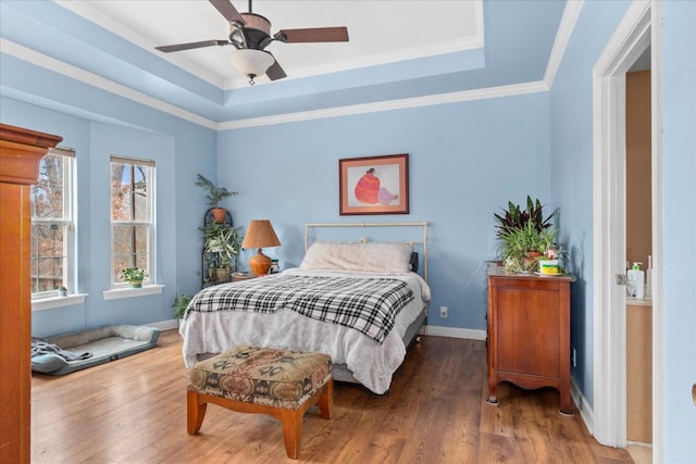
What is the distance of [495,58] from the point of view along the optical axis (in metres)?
3.45

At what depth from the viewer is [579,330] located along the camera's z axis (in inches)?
103

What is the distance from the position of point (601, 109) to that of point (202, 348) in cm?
310

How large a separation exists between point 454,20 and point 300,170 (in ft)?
8.12

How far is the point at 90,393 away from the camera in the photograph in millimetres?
2805

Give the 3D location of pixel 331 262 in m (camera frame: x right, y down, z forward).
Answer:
(-0.18, 0.33, 4.25)

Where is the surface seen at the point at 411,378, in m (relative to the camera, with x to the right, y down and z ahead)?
(0.50, 1.15, 3.07)

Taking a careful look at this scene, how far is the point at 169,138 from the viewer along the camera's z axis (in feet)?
15.6

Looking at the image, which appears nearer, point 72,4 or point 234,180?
point 72,4

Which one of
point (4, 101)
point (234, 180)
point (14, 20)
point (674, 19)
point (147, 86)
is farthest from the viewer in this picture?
point (234, 180)

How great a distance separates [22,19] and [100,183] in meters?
1.78

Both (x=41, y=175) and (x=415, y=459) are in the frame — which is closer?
(x=415, y=459)

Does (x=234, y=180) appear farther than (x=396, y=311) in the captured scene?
Yes

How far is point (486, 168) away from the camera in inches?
164

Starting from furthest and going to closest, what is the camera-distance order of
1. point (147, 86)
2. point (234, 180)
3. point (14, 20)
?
point (234, 180)
point (147, 86)
point (14, 20)

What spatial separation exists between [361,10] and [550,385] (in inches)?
120

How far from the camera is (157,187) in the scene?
4.68 m

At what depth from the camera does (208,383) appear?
7.02 feet

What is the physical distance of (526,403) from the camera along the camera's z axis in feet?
8.63

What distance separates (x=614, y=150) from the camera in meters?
2.12

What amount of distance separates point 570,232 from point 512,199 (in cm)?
123

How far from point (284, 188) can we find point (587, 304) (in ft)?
12.0

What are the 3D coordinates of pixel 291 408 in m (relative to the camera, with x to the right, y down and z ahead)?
(-0.28, 0.89, 1.98)
